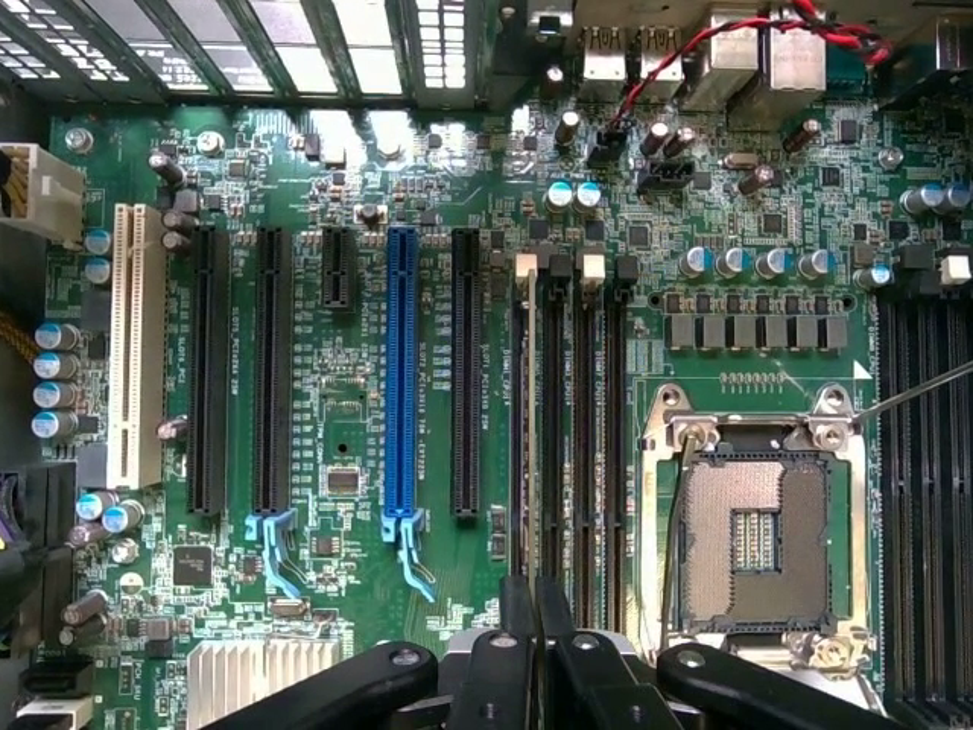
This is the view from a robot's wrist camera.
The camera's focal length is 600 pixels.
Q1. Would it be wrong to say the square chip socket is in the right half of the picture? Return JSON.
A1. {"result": "no"}

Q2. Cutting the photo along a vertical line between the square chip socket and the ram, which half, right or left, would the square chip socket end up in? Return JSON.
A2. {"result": "right"}

